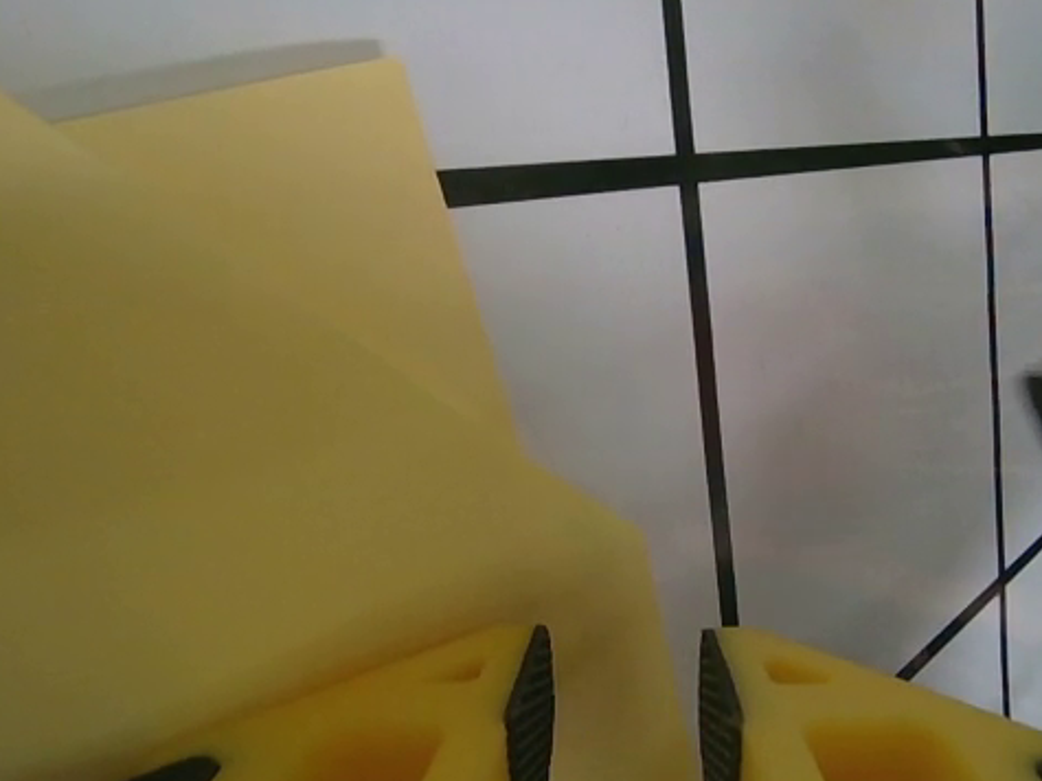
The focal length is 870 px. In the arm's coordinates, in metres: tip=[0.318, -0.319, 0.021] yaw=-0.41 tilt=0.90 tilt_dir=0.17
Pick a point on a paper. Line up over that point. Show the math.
Paper: pixel (200, 433)
Going straight down, the gripper lands at: (564, 643)
Offset right in the picture ≈ -0.041 m
Offset up in the picture ≈ 0.028 m
Picture right, in the arm's axes = (cos(yaw), sin(yaw)) = (cos(-0.41), sin(-0.41)) = (0.917, -0.399)
Picture up, in the arm's axes = (-sin(yaw), cos(yaw)) = (0.399, 0.917)
Move = offset right × picture right + offset up × picture up = -0.041 × (0.917, -0.399) + 0.028 × (0.399, 0.917) = (-0.026, 0.042) m
Target = tip + move = (0.318, -0.319) + (-0.026, 0.042) = (0.292, -0.277) m
Length of the move = √((-0.026)² + 0.042²) = 0.049 m
Lined up before the move (within 0.02 m)? 0.049 ≥ 0.02, so no
